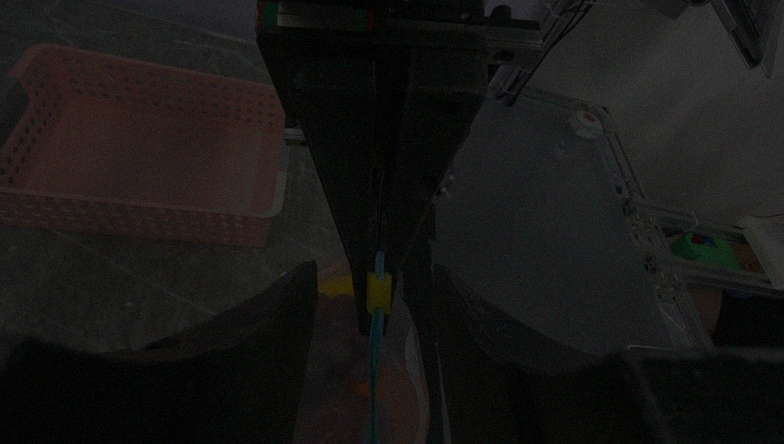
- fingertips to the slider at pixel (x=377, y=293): 0.008 m.
